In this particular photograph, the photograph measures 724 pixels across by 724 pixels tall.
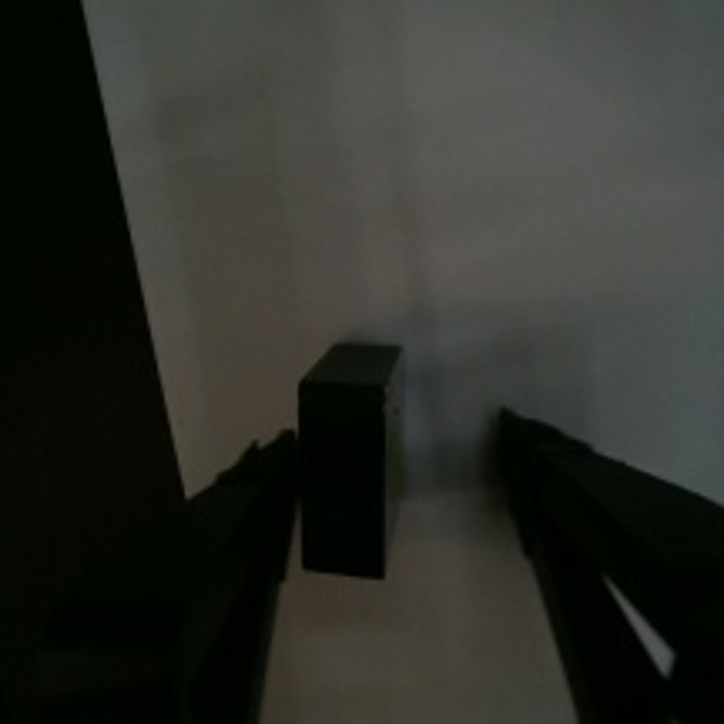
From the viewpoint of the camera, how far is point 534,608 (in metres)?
0.152

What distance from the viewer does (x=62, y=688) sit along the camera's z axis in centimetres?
7.0

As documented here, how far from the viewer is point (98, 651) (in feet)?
0.230

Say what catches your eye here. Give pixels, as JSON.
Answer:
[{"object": "cut sushi", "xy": [353, 460]}]

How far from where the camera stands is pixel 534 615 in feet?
0.501
